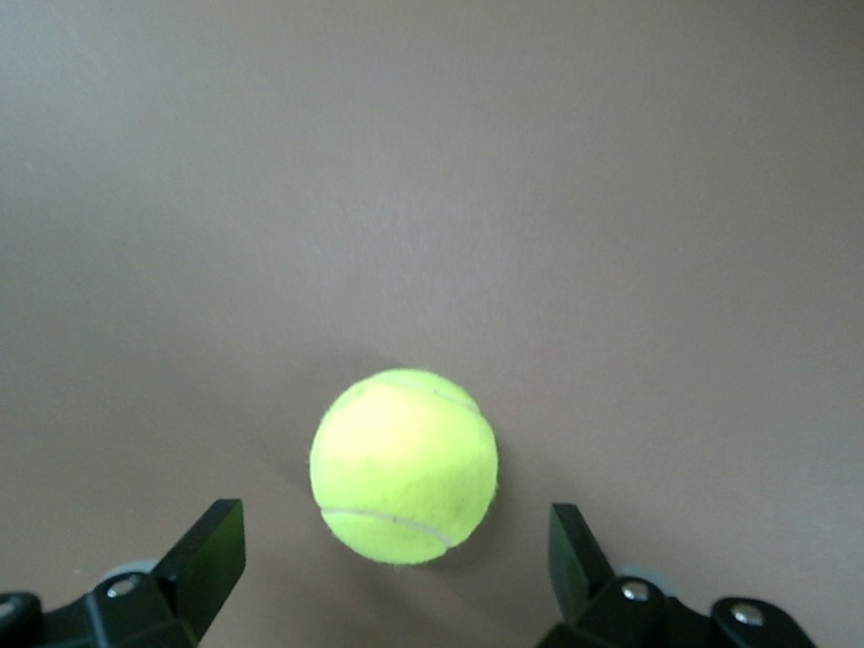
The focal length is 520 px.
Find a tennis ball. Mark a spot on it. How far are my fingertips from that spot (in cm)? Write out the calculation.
Where the fingertips would meet: pixel (401, 516), depth: about 16.4 cm
Tennis ball: pixel (402, 458), depth: about 17.9 cm
Forward = object depth - fingertip depth = 17.9 - 16.4 = 1.5 cm
Right of the fingertips: about 0.0 cm
Down from the fingertips: about -1.4 cm
Distance = sqrt(forward^2 + right^2 + down^2) = sqrt(1.5^2 + 0.0^2 + (-1.4)^2) = 2.1 cm
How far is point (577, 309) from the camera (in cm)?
23.4
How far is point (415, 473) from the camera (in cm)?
17.9
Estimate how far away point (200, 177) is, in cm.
25.8
